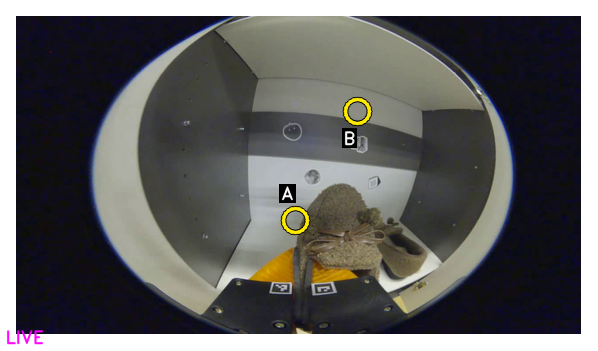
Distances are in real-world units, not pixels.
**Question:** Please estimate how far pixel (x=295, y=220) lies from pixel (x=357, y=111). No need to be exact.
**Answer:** about 37 centimetres

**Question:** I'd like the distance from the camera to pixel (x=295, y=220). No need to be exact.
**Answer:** about 39 centimetres

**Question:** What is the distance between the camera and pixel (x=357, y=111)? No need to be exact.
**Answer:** about 30 centimetres

